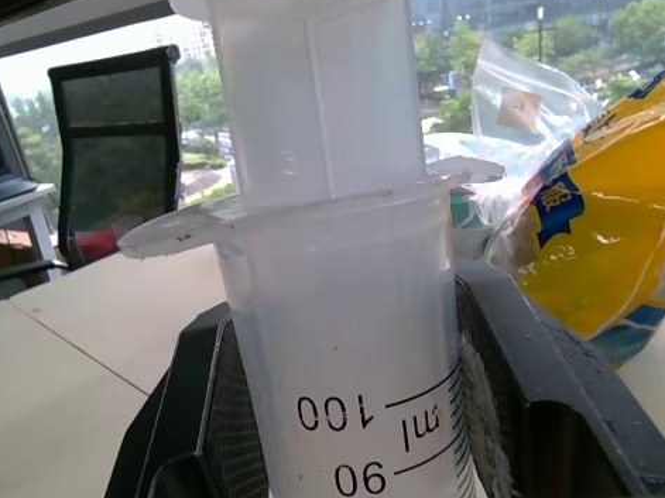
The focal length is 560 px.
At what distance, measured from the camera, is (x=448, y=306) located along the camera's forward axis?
0.083 meters

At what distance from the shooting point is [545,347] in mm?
69

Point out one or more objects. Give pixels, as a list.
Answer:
- clear syringe (339, 357)

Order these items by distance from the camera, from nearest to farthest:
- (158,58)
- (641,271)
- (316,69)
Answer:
1. (316,69)
2. (641,271)
3. (158,58)

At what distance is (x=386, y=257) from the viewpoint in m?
0.076

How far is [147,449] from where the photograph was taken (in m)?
0.063

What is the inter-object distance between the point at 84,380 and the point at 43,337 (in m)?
0.092

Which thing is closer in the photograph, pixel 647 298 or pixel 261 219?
pixel 261 219

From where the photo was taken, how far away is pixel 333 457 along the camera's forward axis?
0.081 metres

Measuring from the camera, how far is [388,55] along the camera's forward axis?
0.075 meters

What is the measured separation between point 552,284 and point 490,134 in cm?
13.0

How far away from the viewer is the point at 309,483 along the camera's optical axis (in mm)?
83

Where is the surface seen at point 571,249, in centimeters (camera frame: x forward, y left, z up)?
(28.2, -11.7, 0.0)

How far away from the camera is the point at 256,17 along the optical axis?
7.3 centimetres

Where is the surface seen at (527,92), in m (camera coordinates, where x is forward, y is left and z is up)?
(0.364, -0.122, 0.098)

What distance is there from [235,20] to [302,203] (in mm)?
26

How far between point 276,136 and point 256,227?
0.013 metres

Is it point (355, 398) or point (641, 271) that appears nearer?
point (355, 398)
